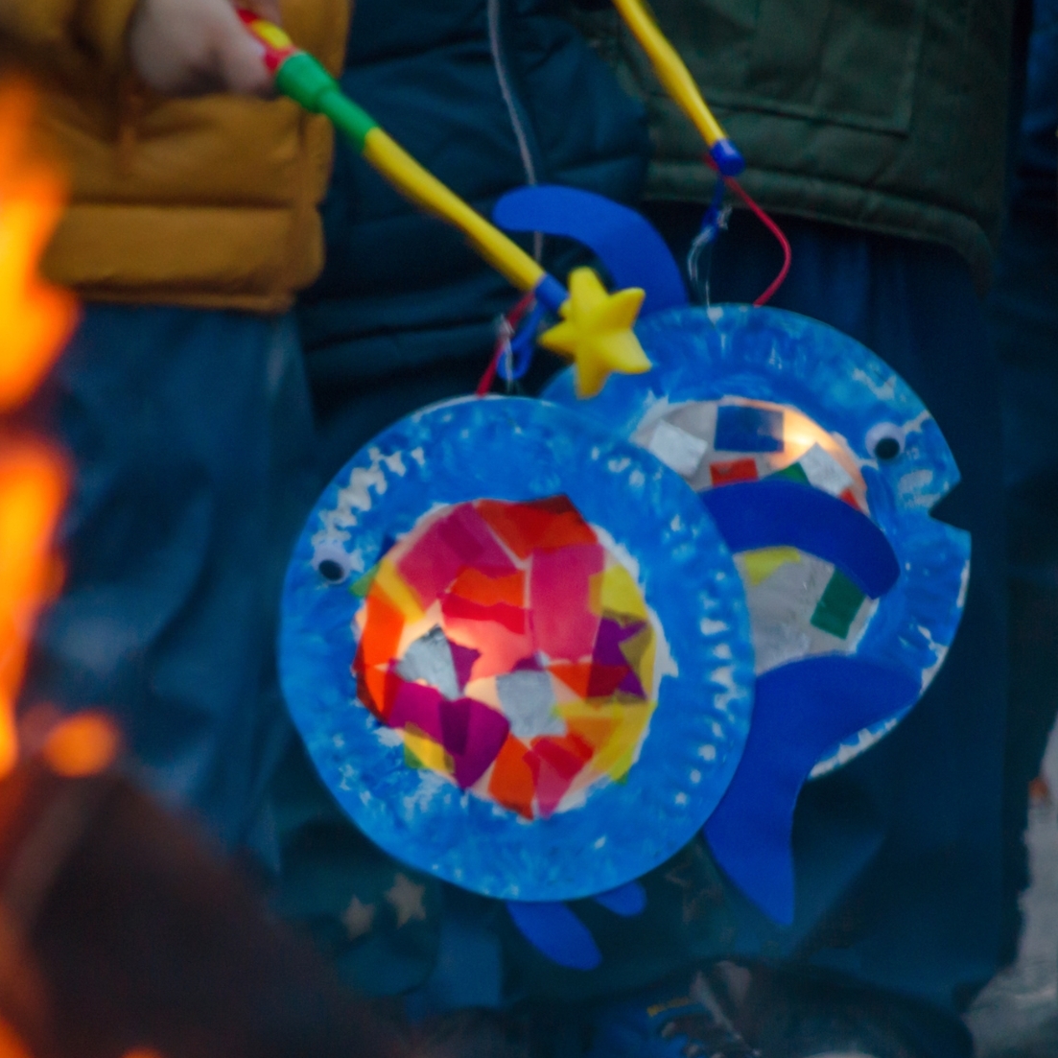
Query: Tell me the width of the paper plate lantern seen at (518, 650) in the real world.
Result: Approx. 0.23 m.
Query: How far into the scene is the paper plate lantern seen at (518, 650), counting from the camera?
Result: Approx. 1.35 m.
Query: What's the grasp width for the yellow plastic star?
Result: Approx. 0.05 m.
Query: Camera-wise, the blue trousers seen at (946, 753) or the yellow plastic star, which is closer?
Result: The yellow plastic star.
